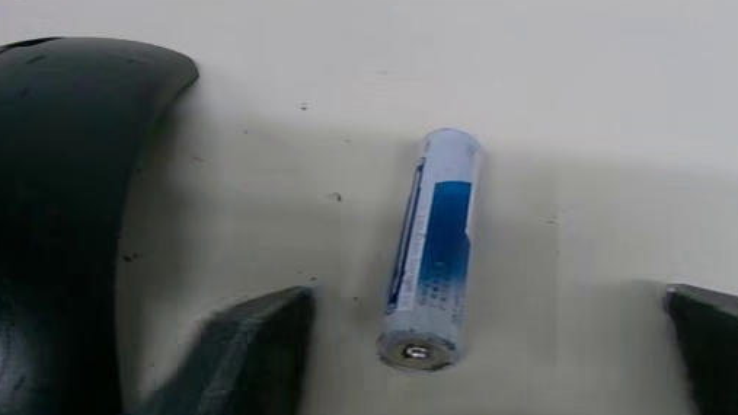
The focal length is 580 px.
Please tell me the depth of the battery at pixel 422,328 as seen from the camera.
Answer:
8.8cm.
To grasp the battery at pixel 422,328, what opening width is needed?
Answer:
1.3cm.
